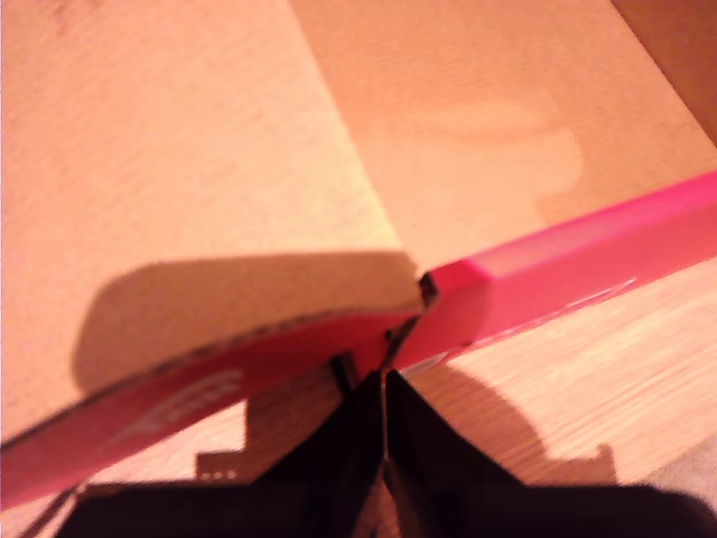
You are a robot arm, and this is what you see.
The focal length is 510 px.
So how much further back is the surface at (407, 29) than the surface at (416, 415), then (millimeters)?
150mm more distance.
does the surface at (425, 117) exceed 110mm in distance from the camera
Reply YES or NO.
YES
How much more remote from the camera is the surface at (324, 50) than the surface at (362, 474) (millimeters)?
Approximately 149mm.
